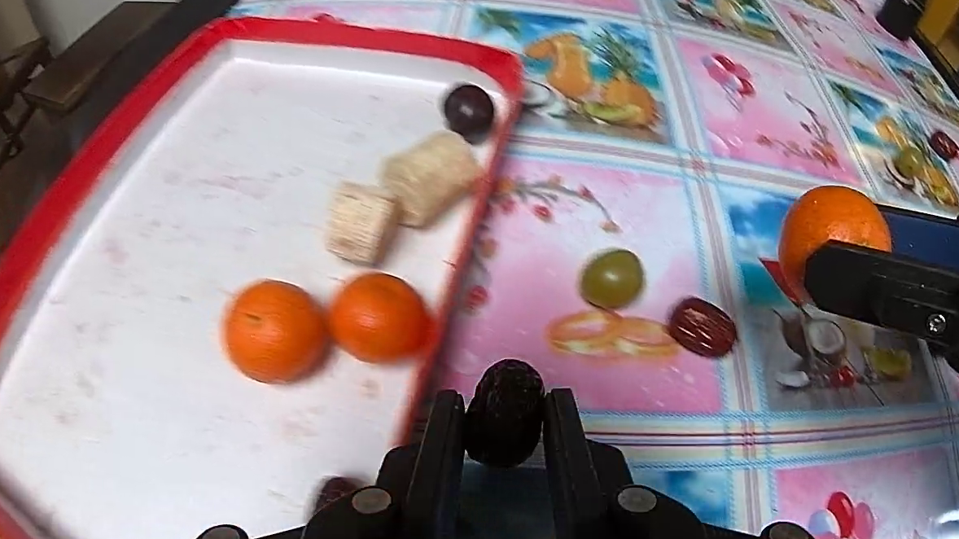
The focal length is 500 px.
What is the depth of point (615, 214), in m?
0.232
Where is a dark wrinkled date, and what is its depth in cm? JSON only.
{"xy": [700, 326], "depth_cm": 18.7}
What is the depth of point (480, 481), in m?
0.163
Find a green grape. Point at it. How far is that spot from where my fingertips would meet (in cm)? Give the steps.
Where the fingertips would meet: pixel (500, 405), depth ≈ 13.1 cm
Green grape: pixel (615, 275), depth ≈ 19.3 cm
Ahead = object depth - fingertip depth = 19.3 - 13.1 = 6.2 cm
Right of the fingertips ≈ 4.5 cm
Down from the fingertips ≈ -3.4 cm
Straight-line distance = √(ahead² + right² + down²) = √(6.2² + 4.5² + (-3.4)²) = 8.4 cm
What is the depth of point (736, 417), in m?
0.182
